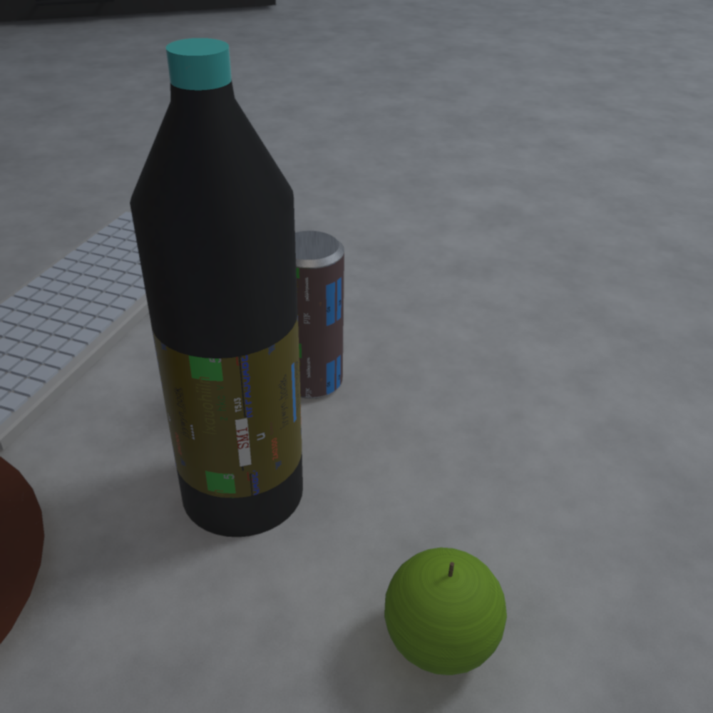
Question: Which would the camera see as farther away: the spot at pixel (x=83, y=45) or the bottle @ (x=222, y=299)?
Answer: the spot at pixel (x=83, y=45)

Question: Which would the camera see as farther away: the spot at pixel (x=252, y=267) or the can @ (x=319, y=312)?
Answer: the can @ (x=319, y=312)

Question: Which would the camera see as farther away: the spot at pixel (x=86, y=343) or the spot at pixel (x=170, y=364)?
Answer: the spot at pixel (x=86, y=343)

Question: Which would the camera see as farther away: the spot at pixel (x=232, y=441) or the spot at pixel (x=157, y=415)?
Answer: the spot at pixel (x=157, y=415)

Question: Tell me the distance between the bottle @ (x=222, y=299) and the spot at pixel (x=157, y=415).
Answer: roughly 25cm

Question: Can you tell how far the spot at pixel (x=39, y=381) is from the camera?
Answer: roughly 62cm

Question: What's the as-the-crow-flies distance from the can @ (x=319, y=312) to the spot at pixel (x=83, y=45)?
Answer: roughly 113cm

